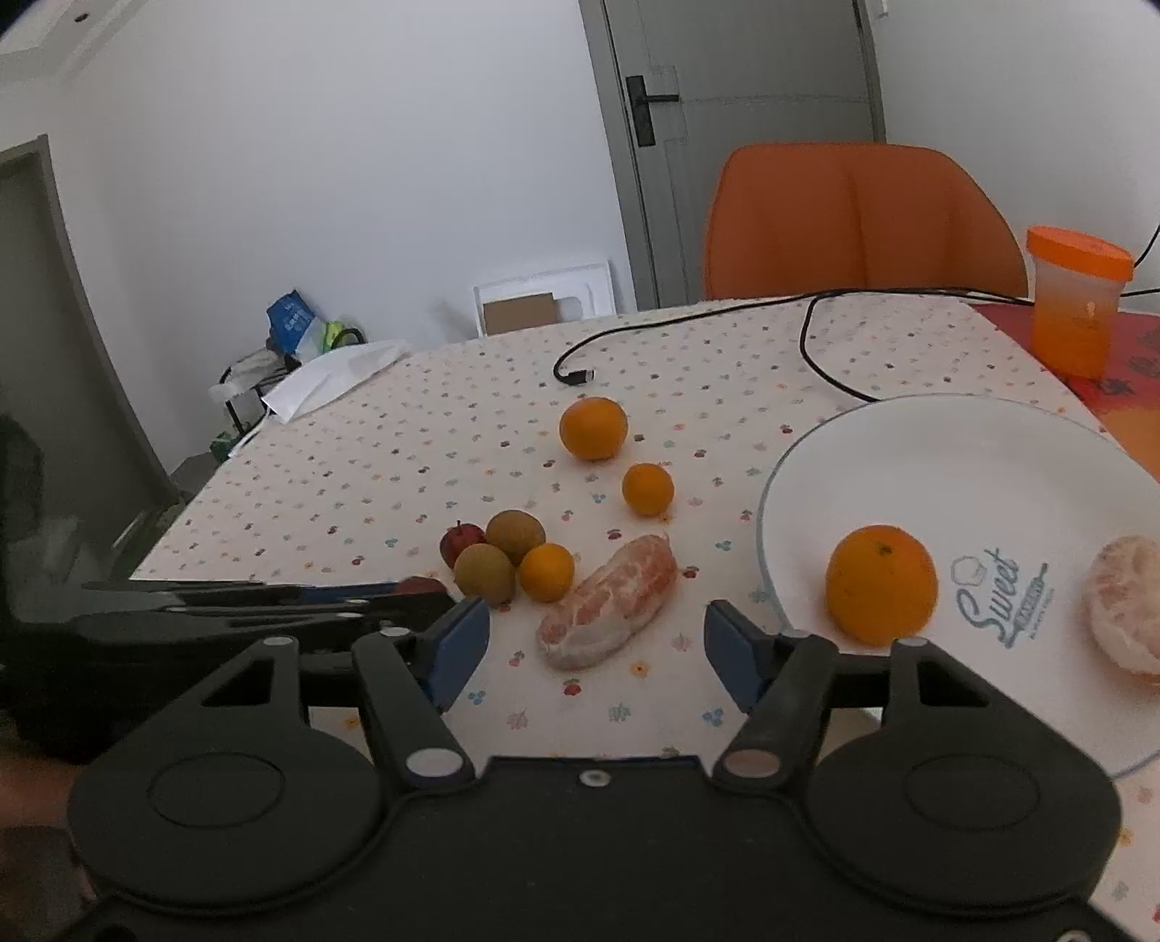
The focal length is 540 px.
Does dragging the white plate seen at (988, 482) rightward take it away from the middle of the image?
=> yes
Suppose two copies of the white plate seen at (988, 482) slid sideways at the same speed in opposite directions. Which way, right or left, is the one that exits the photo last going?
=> left
